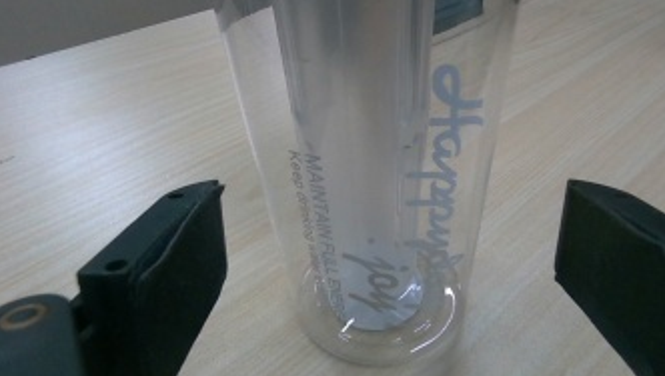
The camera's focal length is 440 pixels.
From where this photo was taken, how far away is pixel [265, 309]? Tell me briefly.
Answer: It's about 177 mm away.
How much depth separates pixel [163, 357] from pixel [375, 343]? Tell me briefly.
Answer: It's 77 mm deeper.
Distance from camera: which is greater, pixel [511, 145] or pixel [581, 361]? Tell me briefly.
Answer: That's pixel [511, 145].
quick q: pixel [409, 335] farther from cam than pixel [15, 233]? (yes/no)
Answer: no
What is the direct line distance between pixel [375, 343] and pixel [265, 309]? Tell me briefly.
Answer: I'd say 50 mm.
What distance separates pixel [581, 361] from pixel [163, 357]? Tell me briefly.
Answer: Looks like 140 mm.
